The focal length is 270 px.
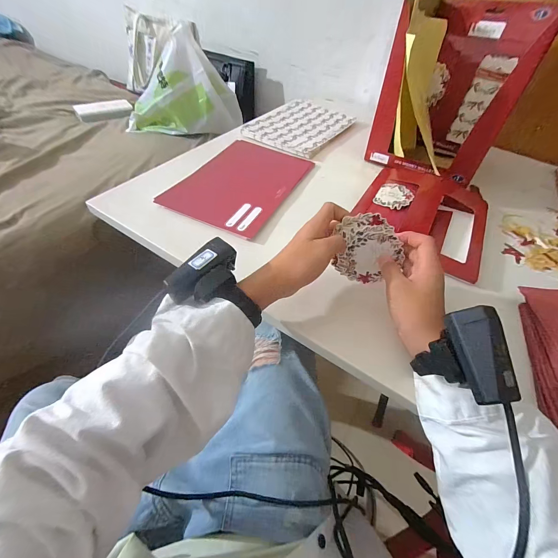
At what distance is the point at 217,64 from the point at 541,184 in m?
0.934

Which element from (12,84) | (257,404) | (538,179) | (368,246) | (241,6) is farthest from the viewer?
(12,84)

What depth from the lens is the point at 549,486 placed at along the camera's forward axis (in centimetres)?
18.1

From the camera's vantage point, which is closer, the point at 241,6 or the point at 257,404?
the point at 257,404

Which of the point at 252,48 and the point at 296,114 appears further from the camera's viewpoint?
the point at 252,48

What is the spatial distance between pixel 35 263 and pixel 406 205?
0.707m

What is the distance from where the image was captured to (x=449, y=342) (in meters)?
0.221

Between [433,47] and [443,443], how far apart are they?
2.182ft

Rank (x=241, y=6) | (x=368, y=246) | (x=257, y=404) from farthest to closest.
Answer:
(x=241, y=6) → (x=257, y=404) → (x=368, y=246)

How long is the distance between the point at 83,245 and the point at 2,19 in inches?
63.80

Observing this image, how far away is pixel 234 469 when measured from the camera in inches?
12.63

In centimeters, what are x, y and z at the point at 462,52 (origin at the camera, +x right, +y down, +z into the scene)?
(35.8, -44.2, 52.9)

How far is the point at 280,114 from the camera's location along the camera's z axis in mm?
677

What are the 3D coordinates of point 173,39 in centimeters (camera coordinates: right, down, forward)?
(-26.2, -59.8, 67.7)

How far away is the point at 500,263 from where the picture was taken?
406 mm

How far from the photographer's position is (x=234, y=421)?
0.355 meters

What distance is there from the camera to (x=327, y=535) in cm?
30.1

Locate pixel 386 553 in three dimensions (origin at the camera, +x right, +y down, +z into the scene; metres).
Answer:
(0.138, 0.353, 0.349)

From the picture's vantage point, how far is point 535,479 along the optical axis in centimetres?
18.5

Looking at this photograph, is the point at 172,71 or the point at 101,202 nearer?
the point at 101,202

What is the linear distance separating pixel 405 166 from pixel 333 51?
480 mm

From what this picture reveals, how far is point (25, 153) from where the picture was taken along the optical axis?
705 millimetres

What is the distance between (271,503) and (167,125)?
919 mm
